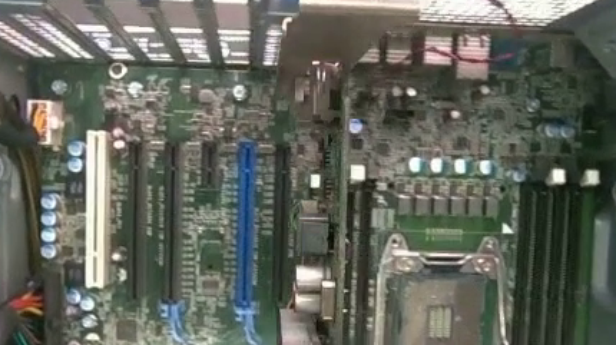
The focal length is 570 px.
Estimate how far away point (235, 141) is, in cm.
32.0
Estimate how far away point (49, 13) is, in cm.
22.1
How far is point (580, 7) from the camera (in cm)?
25.4
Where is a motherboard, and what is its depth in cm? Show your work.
Pixel: (214, 195)
Edges: (42, 245), (589, 251)
Apparent size = sqrt((589 - 42)^2 + (251 - 245)^2) = 547 px
Actual size: about 31.7 cm
Distance = focal length * actual size / apparent size = 570 * 31.7 / 547 = 33.0 cm
